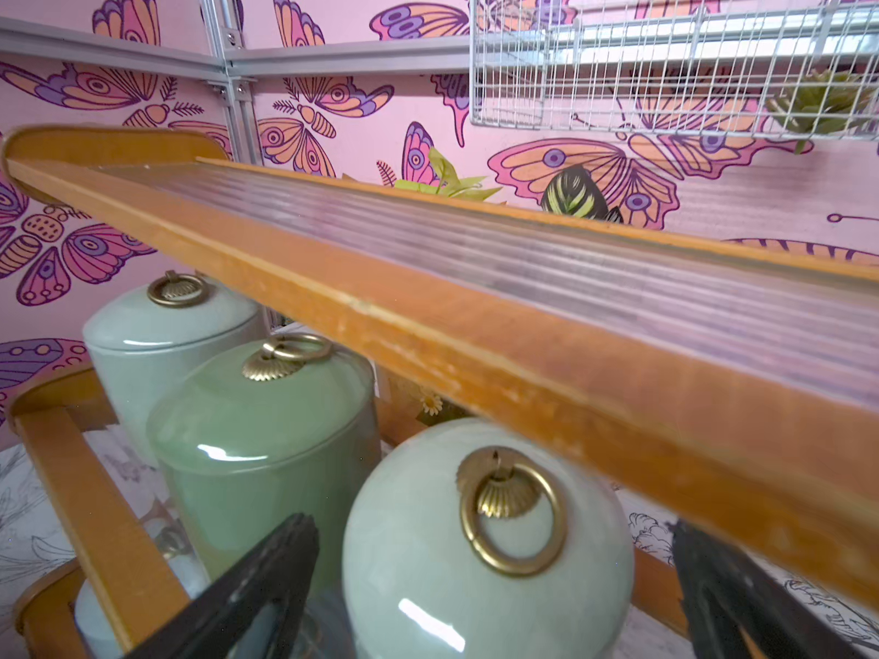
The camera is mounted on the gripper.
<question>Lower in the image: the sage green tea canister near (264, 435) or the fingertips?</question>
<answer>the fingertips</answer>
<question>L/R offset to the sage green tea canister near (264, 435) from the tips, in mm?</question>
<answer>75 millimetres to the left</answer>
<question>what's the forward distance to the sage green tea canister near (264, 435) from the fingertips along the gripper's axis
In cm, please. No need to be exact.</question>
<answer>3 centimetres</answer>
